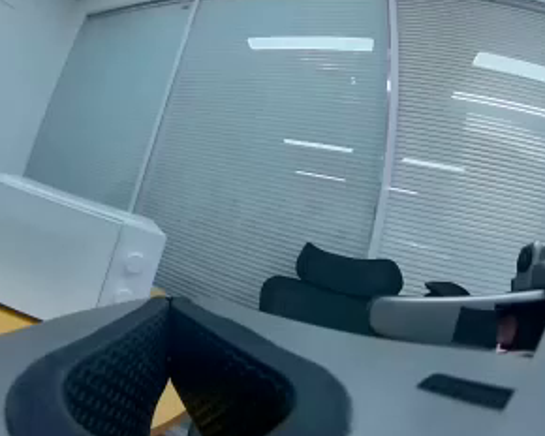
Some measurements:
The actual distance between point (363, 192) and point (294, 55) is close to seventy-one centimetres.
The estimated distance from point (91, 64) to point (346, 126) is one hundred sixty-nine centimetres.
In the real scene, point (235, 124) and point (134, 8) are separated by one hundred twenty-eight centimetres, point to point.
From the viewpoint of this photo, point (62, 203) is forty-four centimetres away.
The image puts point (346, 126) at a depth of one hundred twenty-one centimetres.
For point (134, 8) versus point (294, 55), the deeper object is point (134, 8).
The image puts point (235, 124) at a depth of one hundred twenty-nine centimetres.
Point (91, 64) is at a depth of one hundred forty-eight centimetres.
